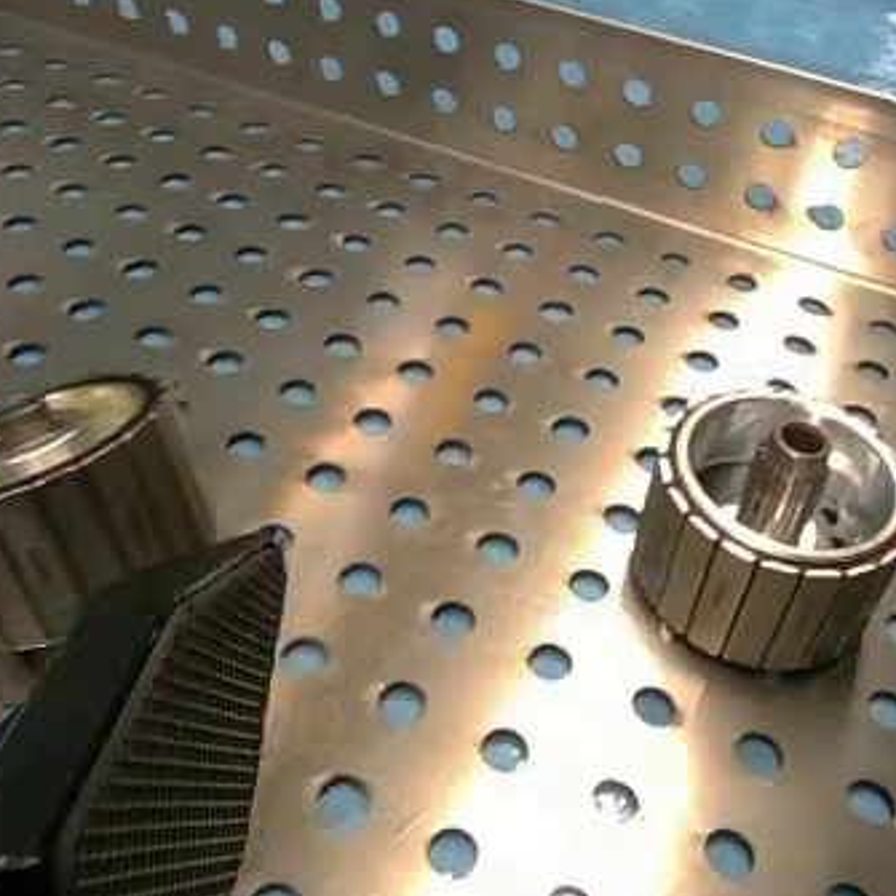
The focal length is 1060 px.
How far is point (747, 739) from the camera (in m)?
0.148
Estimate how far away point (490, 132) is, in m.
0.244
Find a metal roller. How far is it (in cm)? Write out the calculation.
Pixel: (774, 533)
Endpoints: (712, 655), (828, 405)
Size in pixels = sqrt((828 - 712)**2 + (655 - 405)**2) = 276 px
Real size ~ 4.0 cm
Depth = focal length * real size / size in pixels = 1060 * 4.0 / 276 = 15.4 cm
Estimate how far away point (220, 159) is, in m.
0.239
